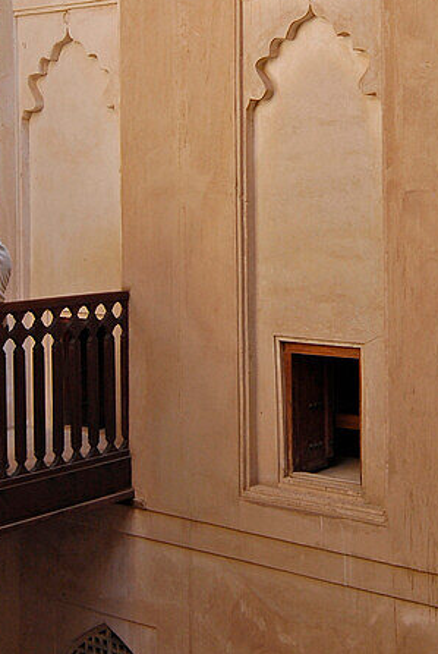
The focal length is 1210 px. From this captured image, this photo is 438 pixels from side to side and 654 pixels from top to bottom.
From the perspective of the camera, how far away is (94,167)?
22.1ft

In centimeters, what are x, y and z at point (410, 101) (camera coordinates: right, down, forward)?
(85, -100, 527)

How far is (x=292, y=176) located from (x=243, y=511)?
1.68 m

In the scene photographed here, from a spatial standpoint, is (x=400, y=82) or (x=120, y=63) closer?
(x=400, y=82)

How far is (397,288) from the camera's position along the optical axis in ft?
17.7

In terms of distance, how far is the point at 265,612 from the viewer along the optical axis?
20.2ft

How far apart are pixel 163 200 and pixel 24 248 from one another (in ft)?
3.93

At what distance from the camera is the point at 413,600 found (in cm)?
552

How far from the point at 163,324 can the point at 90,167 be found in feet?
3.38

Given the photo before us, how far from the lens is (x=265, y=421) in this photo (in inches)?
240

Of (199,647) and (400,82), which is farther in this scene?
(199,647)

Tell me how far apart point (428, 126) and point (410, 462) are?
1.50 metres

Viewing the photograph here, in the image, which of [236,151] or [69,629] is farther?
[69,629]

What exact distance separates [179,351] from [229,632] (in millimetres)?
1438

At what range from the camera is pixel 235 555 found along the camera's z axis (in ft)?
20.5

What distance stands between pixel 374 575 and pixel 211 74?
256cm

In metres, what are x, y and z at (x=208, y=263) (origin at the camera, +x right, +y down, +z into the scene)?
(-0.05, -0.33, 6.19)

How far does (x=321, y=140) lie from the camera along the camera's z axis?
5.74 meters

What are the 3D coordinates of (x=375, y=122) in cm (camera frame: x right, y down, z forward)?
(73, -95, 552)

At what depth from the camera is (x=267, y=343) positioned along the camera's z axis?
6.07m

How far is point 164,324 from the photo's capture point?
6411 mm
